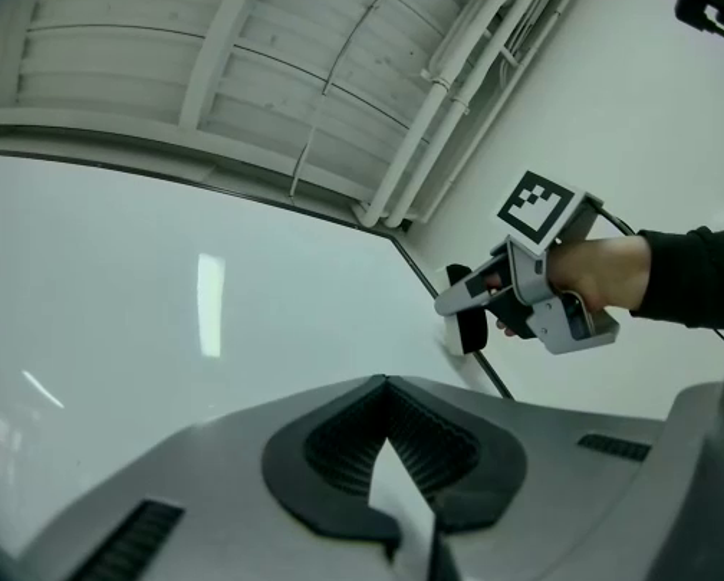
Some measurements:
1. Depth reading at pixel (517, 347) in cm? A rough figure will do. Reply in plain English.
92 centimetres or so.
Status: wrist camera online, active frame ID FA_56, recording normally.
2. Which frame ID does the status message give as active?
The active frame ID is FA_56.
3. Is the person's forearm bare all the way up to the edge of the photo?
No, a dark sleeve covers part of the forearm.
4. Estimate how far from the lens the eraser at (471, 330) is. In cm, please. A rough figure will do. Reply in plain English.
About 24 centimetres.
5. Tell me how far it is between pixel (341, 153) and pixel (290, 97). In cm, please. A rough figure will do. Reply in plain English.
About 50 centimetres.
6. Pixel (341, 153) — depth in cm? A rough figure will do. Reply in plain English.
About 137 centimetres from the camera.
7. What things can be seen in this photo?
Whiteboard, hand-held gripper with a square marker, eraser, person's arm, pipes, ceiling, wall, and the camera's own gripper.
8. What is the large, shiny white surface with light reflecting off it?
A whiteboard.
